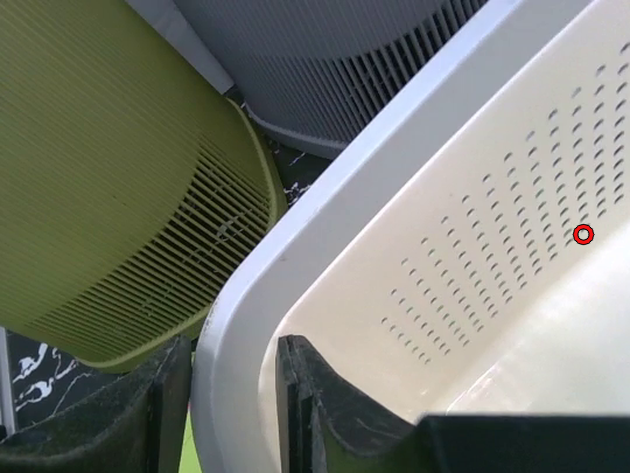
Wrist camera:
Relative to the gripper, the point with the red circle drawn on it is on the right.
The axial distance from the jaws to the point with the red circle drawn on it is 7.0 cm.
